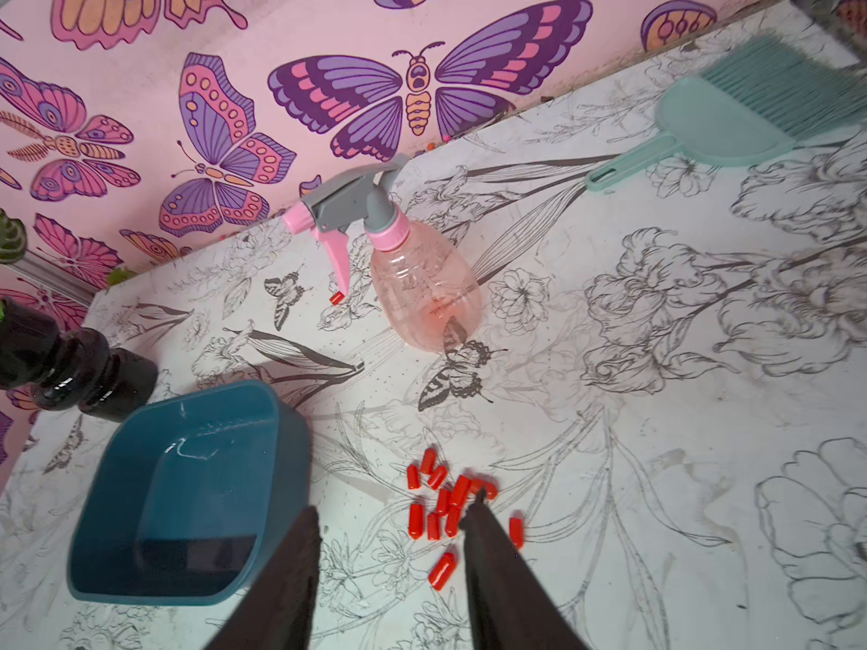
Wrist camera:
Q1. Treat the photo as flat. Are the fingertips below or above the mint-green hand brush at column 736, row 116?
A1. below

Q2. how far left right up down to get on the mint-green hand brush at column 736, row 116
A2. 29.2 centimeters to the right, 9.3 centimeters up

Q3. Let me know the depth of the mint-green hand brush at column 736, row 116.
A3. around 31.4 centimeters

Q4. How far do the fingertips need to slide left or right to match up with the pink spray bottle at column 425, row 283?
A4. 2.3 centimeters to the right

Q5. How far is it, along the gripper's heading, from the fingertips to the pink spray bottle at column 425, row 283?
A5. around 19.9 centimeters

